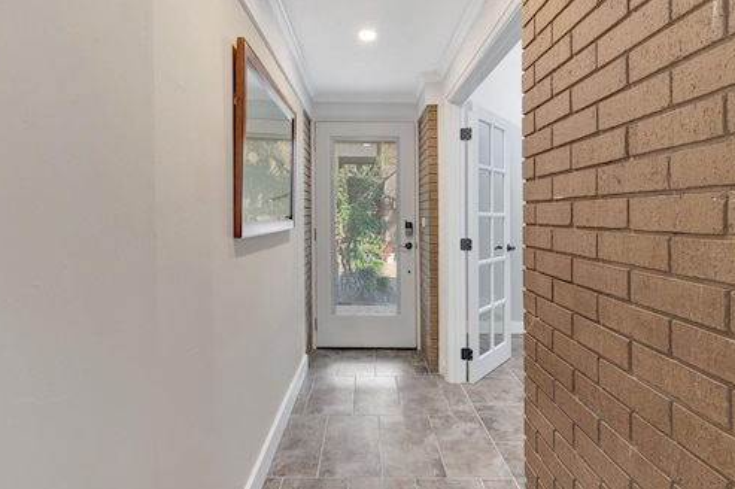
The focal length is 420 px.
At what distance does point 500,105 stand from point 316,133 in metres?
1.64

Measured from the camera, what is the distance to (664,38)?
755 millimetres

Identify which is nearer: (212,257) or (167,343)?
(167,343)

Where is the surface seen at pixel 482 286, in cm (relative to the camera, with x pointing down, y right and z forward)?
(31, 86, 318)

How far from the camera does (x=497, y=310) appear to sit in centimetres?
337

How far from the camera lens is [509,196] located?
146 inches

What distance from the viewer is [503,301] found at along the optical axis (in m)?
3.43

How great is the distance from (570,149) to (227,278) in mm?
1163

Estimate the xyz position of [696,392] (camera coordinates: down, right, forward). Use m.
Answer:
(0.25, 0.55, 0.73)

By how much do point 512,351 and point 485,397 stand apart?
3.53 ft

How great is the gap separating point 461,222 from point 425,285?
71 centimetres

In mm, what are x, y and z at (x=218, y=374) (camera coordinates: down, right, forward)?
(428, -492, 1419)

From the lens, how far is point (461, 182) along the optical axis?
2.99 metres

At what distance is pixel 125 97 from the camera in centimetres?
86

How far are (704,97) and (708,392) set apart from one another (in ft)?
1.58

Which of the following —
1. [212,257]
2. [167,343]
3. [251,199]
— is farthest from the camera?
[251,199]

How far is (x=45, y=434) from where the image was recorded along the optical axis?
678 mm

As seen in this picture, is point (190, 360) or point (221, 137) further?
point (221, 137)

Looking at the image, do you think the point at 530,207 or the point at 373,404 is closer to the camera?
the point at 530,207

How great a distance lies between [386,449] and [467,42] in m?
2.26

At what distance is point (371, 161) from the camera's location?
3754 millimetres

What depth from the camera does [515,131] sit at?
4063 mm

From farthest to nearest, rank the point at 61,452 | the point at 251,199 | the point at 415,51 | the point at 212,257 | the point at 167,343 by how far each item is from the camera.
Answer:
the point at 415,51 > the point at 251,199 > the point at 212,257 > the point at 167,343 > the point at 61,452
